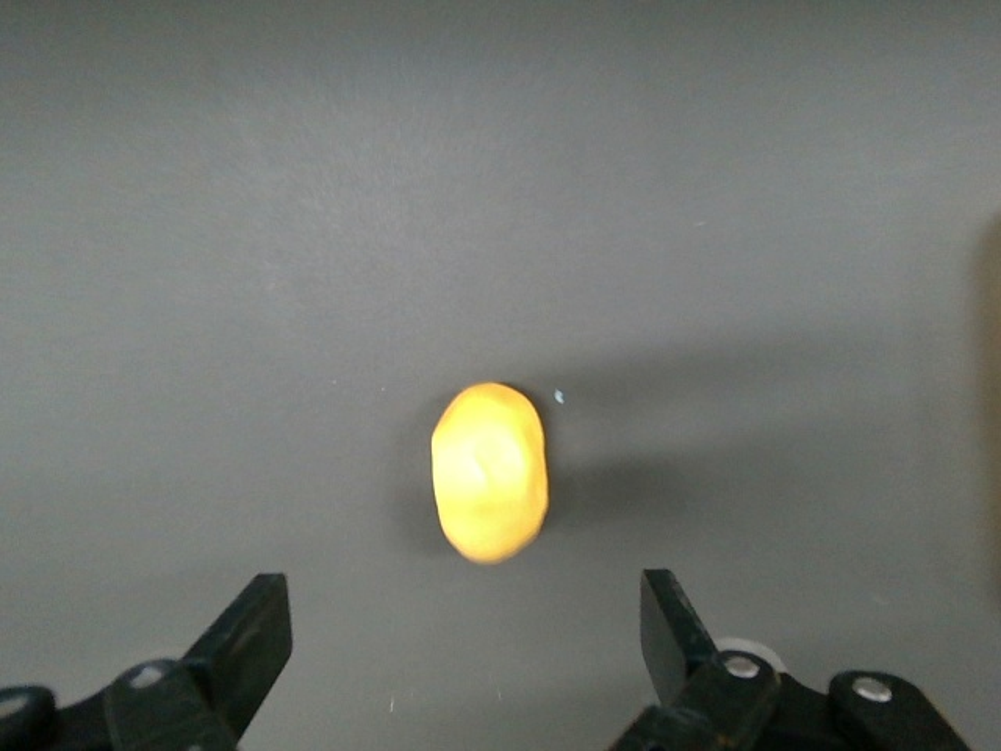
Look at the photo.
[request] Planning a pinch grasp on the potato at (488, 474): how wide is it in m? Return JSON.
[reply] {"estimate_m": 0.058}
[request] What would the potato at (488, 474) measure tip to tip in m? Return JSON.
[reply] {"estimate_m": 0.091}
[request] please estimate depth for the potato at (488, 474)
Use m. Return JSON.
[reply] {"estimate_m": 0.296}
